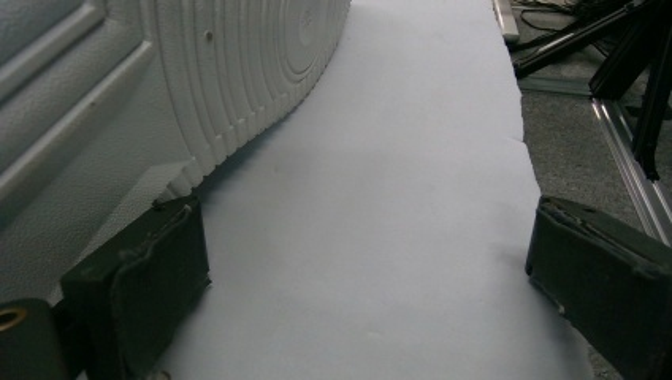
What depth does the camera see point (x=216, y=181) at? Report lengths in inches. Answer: 4.8 inches.
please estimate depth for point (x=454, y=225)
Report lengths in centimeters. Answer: 11.2 centimeters.
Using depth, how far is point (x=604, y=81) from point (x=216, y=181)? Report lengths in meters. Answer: 1.351 meters.
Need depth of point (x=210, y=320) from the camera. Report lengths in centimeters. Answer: 9.4 centimeters.
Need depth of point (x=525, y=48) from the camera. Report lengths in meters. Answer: 1.287 meters.
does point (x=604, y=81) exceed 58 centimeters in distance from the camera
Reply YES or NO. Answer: YES.
